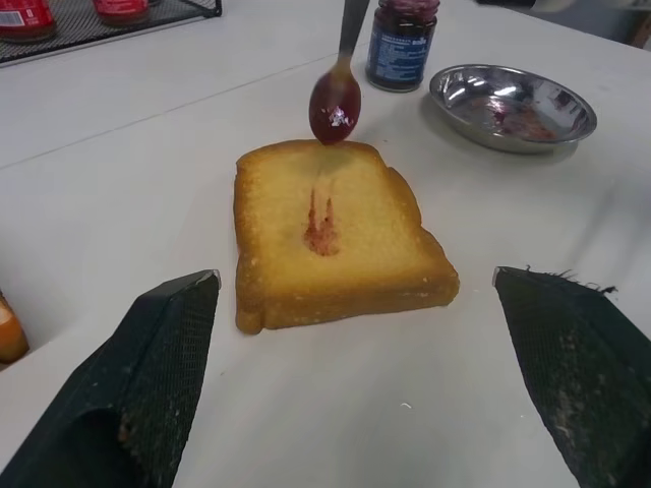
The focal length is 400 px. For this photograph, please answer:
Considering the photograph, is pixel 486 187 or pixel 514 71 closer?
pixel 486 187

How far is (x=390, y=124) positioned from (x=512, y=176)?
109mm

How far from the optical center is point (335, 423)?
0.556 feet

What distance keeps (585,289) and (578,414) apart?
2.3 centimetres

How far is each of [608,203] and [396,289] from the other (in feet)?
0.659

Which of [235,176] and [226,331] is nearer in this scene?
[226,331]

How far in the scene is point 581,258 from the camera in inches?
9.93

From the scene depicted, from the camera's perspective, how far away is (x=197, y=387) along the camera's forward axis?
0.276 feet

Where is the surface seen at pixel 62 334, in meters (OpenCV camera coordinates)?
(-0.118, 0.040, 0.183)

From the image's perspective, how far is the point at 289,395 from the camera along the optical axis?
0.176 metres

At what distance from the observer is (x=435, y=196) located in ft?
0.931

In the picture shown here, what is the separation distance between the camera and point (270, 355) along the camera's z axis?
0.188 metres

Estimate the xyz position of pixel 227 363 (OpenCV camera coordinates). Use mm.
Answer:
(-43, 52, 183)

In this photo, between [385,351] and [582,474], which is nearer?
[582,474]

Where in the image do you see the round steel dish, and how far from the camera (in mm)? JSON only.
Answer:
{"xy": [513, 106], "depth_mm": 379}

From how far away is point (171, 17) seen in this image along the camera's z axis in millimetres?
447

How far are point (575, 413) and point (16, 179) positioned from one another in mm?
309

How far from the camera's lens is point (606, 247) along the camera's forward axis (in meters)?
0.261
